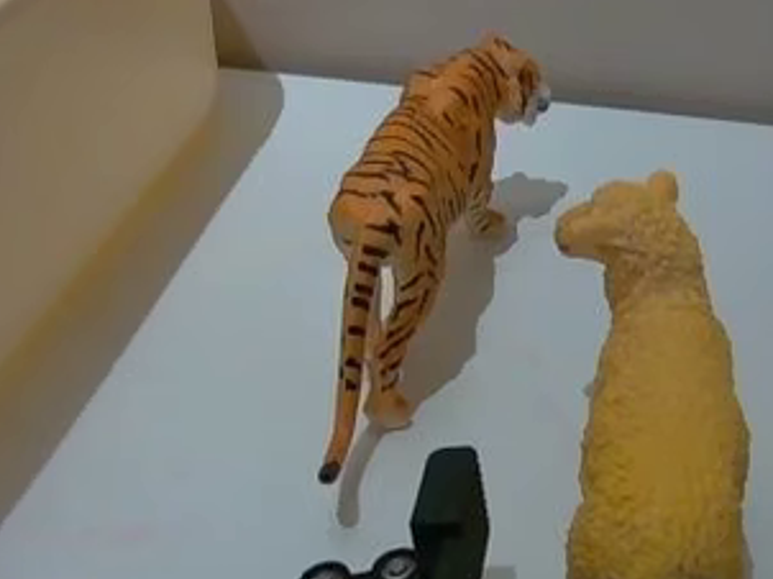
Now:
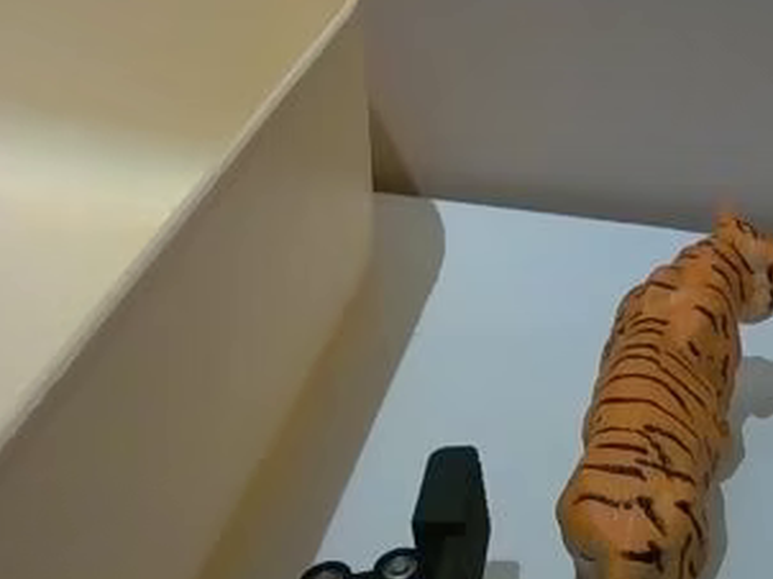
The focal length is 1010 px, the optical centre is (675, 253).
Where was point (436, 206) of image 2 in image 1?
[280, 78]
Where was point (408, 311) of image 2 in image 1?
[247, 147]
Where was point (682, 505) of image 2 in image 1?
[422, 205]
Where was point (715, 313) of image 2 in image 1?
[467, 94]
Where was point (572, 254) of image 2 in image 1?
hidden
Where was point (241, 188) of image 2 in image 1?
out of view
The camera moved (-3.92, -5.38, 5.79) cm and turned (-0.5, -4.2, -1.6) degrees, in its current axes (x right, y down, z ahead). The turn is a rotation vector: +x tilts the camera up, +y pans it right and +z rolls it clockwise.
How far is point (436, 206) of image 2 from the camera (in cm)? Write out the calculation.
Match in image 1: (280, 78)
Lens distortion: small
Corrected for the turn = (280, 78) rotated by (0.5, 4.2, 1.6) degrees = (368, 64)
Disparity in y = 64 − 206 = -142 px
Pixels from centre = 64 − 253 = -189 px
Depth = (focal length × move down − pixels from centre × move ahead) / disparity = (1010 × (-5.38) − (-189) × 5.79) / (-142) = (-5433.8 − (-1094.31)) / (-142) = -4339.49 / (-142) = 30.6 cm
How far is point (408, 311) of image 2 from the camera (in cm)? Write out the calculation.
Match in image 1: (247, 147)
Lens distortion: small
Corrected for the turn = (247, 147) rotated by (0.5, 4.2, 1.6) degrees = (335, 131)
Disparity in y = 131 − 311 = -180 px
Pixels from centre = 131 − 253 = -122 px
Depth = (focal length × move down − pixels from centre × move ahead) / disparity = (1010 × (-5.38) − (-122) × 5.79) / (-180) = (-5433.8 − (-706.38)) / (-180) = -4727.42 / (-180) = 26.3 cm
